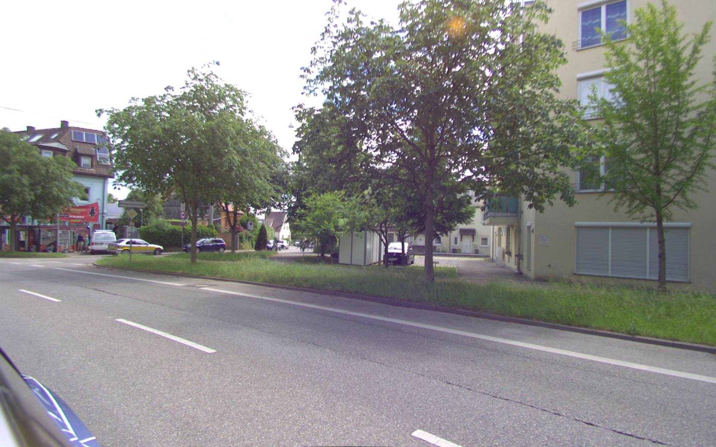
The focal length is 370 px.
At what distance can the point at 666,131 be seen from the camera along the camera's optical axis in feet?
35.9

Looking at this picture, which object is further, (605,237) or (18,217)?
(18,217)

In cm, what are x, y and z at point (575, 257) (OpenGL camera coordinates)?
(903, -138, -1505)

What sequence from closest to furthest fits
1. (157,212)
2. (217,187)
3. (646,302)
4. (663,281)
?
1. (646,302)
2. (663,281)
3. (217,187)
4. (157,212)

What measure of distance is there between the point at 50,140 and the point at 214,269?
36324mm

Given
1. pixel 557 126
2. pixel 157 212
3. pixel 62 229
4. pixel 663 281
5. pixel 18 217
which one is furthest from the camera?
pixel 157 212

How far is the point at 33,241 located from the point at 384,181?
37.5 m

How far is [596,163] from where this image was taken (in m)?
11.0

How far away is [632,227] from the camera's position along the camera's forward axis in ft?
46.3

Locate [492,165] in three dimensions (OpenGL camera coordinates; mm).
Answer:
(3213, 1260, -8541)

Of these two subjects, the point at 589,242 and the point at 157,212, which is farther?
the point at 157,212

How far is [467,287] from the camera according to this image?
385 inches

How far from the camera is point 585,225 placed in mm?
14889

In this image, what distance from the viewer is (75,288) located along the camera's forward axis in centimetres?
1056

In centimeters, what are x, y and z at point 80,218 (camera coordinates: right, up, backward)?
(-2650, 36, -3629)

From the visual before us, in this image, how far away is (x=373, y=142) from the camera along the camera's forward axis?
1094cm

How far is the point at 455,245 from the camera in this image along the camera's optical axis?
44827 millimetres

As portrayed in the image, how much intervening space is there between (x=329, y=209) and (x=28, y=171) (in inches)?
912

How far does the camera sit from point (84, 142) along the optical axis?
3903 cm

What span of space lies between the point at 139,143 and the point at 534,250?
1717 cm

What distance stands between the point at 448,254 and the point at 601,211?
28.0 m

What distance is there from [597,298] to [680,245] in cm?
910
